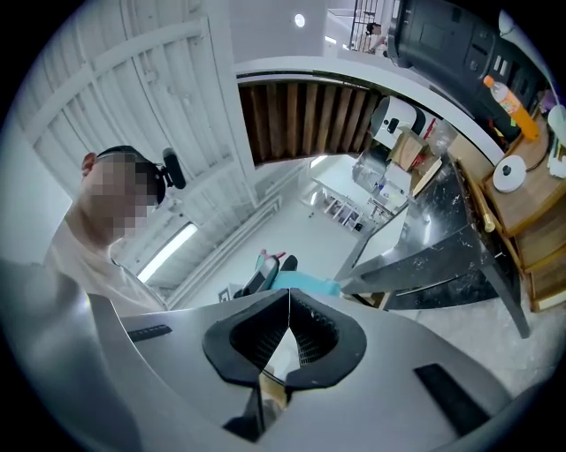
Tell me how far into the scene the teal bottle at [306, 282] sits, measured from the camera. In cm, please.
21 centimetres
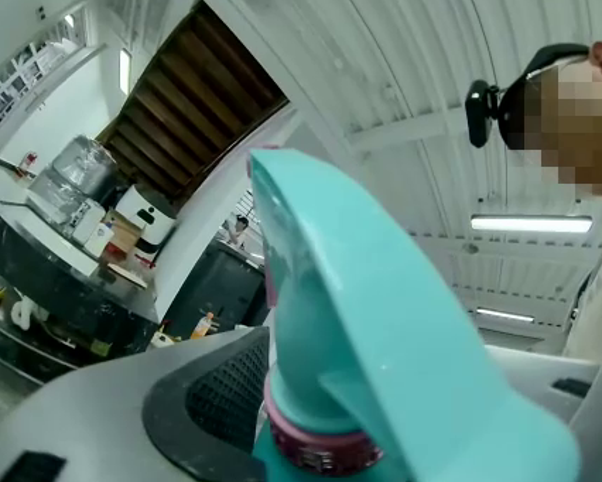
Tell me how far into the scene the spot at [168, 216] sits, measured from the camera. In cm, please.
183 centimetres
